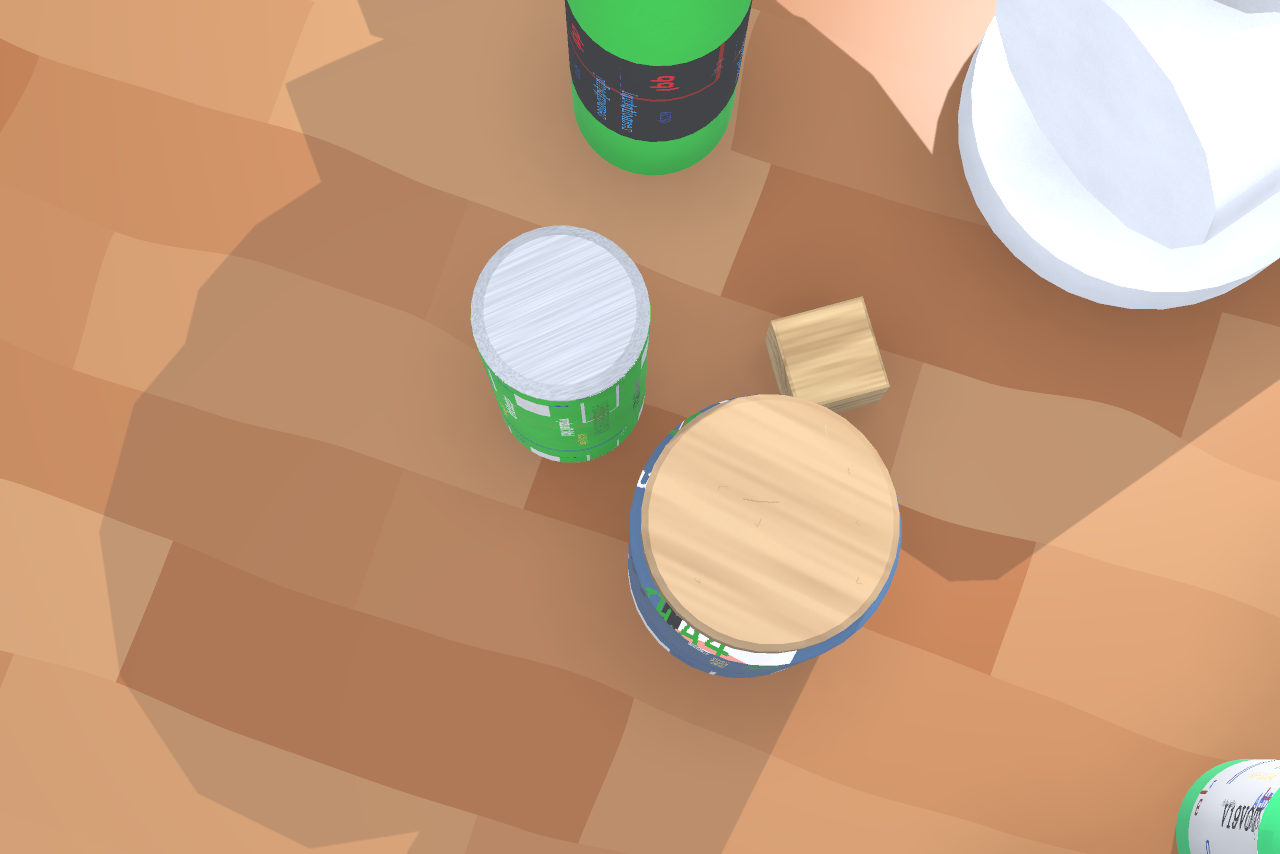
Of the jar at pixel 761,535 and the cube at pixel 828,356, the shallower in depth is the jar.
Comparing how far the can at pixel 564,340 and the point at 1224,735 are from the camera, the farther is the point at 1224,735.
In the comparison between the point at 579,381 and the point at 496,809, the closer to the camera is the point at 579,381.
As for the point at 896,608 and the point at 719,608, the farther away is the point at 896,608.
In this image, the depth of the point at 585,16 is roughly 56.9 cm.
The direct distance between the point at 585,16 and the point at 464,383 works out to 16.3 cm.
